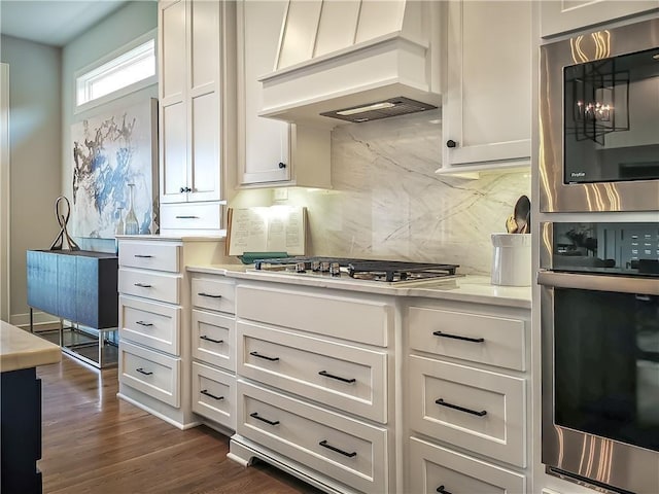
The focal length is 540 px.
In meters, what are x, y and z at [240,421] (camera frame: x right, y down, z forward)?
(-0.42, 0.83, 2.57)

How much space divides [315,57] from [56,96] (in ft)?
14.8

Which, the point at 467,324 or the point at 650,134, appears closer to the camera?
the point at 650,134

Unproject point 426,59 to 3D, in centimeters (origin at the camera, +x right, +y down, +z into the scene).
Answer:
(40, -76, 221)

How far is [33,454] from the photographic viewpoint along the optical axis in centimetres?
96

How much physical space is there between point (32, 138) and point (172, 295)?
3791 millimetres

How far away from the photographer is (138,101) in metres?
4.63

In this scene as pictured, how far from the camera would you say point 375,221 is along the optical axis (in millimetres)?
2832

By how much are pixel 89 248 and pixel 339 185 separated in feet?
11.4

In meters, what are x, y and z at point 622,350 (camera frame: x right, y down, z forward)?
(0.75, 0.26, 1.39)

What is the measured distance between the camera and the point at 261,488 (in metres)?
2.30

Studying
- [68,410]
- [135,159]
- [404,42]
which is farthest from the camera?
[135,159]

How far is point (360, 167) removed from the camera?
2887mm

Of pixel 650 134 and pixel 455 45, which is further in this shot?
pixel 455 45

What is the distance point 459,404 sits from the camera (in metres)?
1.80

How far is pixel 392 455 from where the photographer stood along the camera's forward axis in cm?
195

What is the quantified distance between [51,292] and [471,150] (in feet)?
13.4

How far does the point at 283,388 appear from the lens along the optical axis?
2.34 m

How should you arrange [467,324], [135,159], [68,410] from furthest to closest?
[135,159] → [68,410] → [467,324]

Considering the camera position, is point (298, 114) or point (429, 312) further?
point (298, 114)

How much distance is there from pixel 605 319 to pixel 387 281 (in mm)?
778

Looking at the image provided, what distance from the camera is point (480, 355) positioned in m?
1.75

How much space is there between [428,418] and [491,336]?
1.29ft
